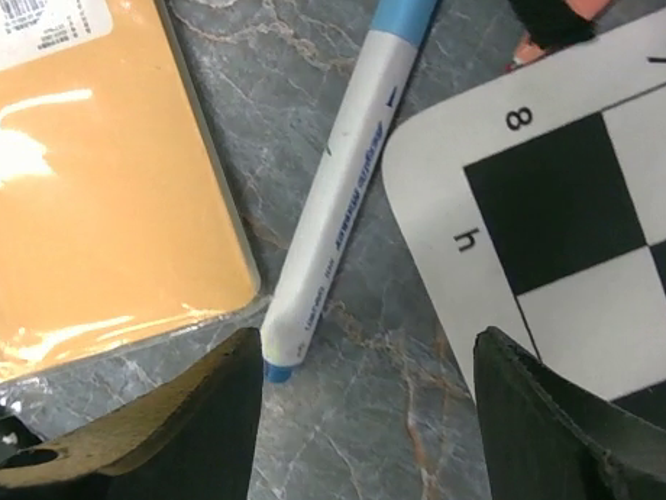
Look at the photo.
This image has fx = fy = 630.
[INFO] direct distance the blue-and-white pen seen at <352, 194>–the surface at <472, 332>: 5.0cm
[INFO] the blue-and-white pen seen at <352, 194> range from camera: 15.6cm
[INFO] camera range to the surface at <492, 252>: 16.2cm
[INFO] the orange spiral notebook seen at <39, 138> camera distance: 16.1cm
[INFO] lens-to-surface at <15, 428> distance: 18.6cm
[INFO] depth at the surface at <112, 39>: 15.6cm
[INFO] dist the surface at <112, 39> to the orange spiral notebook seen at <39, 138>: 3.0cm
